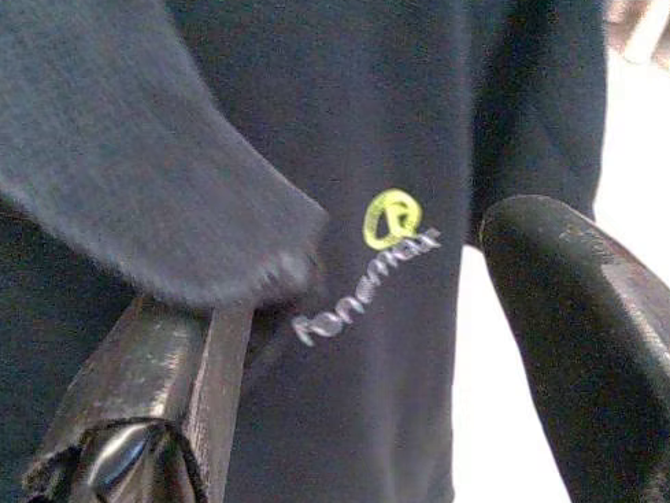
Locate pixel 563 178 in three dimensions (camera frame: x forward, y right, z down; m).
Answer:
(0.230, 0.092, -0.029)

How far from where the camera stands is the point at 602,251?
77 mm

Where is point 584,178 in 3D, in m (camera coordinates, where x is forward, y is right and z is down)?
(0.229, 0.099, -0.029)

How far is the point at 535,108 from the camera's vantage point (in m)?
0.220

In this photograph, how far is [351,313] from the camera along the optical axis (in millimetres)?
220

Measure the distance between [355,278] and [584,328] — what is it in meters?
0.144

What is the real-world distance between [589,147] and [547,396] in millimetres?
171

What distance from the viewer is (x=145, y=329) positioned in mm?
66

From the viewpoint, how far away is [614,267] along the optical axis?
73 millimetres

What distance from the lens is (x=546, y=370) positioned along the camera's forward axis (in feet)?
0.258

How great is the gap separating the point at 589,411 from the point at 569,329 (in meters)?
0.011

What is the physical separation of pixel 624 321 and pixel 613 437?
0.045 ft

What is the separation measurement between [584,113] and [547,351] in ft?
0.534

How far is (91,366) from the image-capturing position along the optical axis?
64mm

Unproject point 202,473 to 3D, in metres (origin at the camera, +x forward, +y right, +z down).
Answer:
(0.061, -0.015, 0.025)

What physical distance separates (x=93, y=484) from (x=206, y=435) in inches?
0.55

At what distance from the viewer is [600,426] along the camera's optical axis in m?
0.067

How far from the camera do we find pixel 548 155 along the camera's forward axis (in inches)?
8.94
